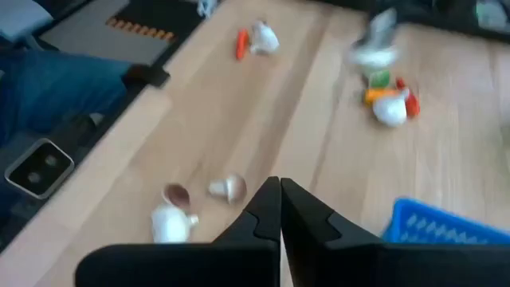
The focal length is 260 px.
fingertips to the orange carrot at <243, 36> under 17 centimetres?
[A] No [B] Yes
A
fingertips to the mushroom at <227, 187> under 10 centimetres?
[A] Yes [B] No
B
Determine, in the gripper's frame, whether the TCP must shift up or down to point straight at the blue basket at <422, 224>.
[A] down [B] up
A
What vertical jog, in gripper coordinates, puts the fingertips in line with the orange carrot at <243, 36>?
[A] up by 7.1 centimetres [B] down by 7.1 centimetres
A
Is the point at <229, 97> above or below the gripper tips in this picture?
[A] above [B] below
A
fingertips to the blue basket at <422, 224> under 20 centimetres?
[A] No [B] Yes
B
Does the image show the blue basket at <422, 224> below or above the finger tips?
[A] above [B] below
B
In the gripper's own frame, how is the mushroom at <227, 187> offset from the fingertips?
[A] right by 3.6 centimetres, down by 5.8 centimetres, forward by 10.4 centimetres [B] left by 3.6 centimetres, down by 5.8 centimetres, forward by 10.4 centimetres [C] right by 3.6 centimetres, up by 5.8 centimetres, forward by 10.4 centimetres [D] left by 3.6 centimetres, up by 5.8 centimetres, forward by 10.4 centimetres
B
